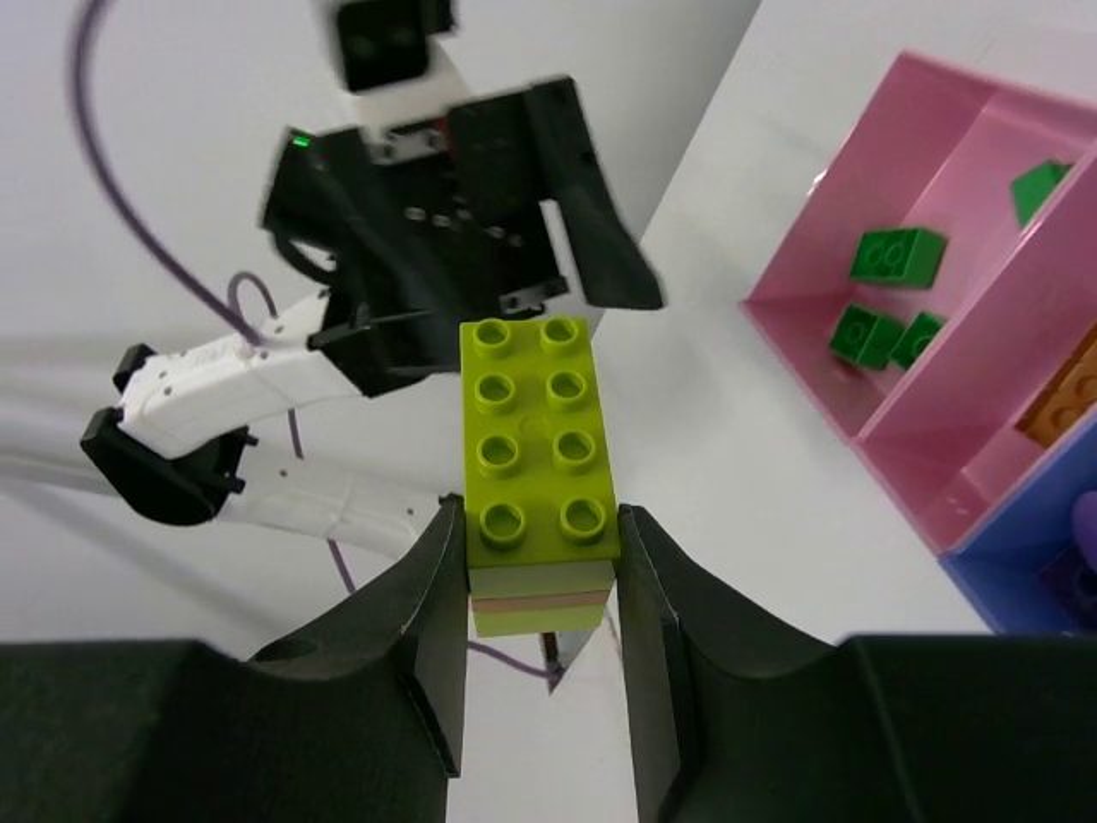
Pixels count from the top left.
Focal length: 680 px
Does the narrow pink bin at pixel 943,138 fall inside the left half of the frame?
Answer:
no
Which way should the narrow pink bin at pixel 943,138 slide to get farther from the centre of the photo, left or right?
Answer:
right
